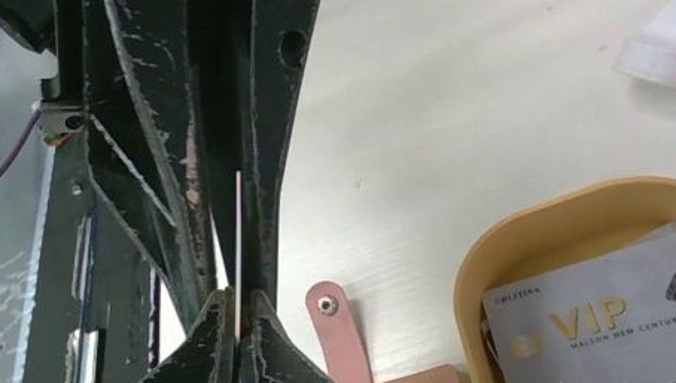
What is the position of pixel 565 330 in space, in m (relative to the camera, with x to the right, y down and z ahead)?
(0.086, 0.054, 0.260)

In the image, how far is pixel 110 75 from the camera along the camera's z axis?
0.175m

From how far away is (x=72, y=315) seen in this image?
419 mm

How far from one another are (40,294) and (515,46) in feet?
1.172

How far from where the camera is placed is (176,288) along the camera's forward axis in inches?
7.01

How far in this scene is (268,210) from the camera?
16.5 centimetres

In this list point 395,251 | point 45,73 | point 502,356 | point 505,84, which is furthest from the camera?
point 45,73

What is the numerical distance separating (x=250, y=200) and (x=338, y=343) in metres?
0.172

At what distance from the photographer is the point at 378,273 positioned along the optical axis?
33.4 cm

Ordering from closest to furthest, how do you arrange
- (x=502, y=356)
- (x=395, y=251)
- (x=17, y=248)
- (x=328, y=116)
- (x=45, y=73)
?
1. (x=502, y=356)
2. (x=395, y=251)
3. (x=328, y=116)
4. (x=17, y=248)
5. (x=45, y=73)

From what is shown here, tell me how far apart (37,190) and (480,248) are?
401 millimetres

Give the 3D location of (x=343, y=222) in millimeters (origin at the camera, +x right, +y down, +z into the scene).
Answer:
(2, 18, 361)

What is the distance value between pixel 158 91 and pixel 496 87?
0.811ft

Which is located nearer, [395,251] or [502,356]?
[502,356]

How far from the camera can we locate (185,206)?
6.17 inches

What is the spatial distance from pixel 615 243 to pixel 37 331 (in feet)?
1.200

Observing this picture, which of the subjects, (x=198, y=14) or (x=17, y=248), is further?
(x=17, y=248)

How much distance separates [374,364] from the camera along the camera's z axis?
12.17 inches

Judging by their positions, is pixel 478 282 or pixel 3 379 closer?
pixel 478 282

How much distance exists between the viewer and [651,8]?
13.51 inches

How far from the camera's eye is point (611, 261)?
0.265 m

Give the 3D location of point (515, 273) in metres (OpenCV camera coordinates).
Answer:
(0.073, 0.035, 0.281)

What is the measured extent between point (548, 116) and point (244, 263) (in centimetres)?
22.2
